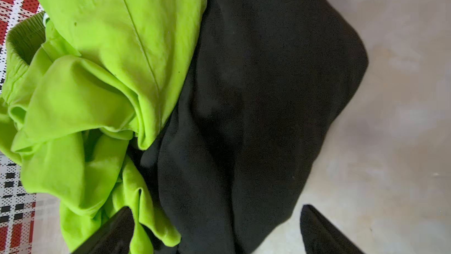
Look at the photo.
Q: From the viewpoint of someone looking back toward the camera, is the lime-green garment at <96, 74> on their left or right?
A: Right
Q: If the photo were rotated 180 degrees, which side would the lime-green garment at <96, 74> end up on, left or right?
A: Right
